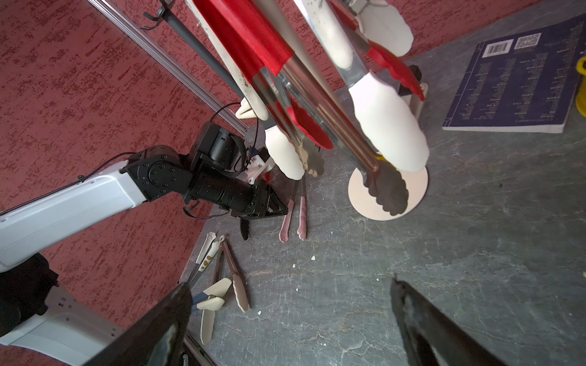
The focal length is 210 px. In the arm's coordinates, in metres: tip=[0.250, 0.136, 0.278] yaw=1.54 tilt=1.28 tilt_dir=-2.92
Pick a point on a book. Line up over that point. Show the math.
Book: at (515, 93)
Spot straight below the gripper: (428, 346)
Offset right in the image ≈ 0.233 m
Offset up in the image ≈ 0.273 m
Image right, in the arm's axes = (cos(yaw), sin(yaw)) = (cos(1.54), sin(1.54)) = (0.031, 1.000)
Image up, in the arm's axes = (-sin(yaw), cos(yaw)) = (-1.000, 0.031)
Move = offset right · image right + offset up · image up = 0.233 · (0.031, 1.000) + 0.273 · (-1.000, 0.031) = (-0.266, 0.241) m
New position = tip + move = (0.250, 0.136) + (-0.266, 0.241) = (-0.016, 0.377) m
Distance to move = √((-0.266)² + 0.241²) = 0.359 m
Lined up before moving (within 0.02 m)? 0.359 ≥ 0.02, so no
